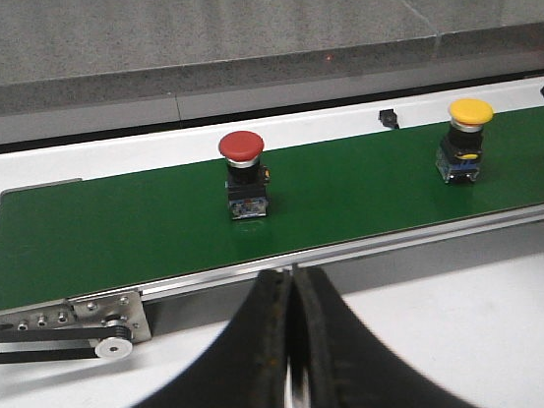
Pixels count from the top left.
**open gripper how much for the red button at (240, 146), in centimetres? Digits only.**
3.6

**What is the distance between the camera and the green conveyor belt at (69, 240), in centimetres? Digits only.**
42.2

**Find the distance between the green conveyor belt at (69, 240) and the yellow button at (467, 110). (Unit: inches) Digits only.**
14.4

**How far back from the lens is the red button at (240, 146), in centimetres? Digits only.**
39.2

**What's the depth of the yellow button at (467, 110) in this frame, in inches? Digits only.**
16.7

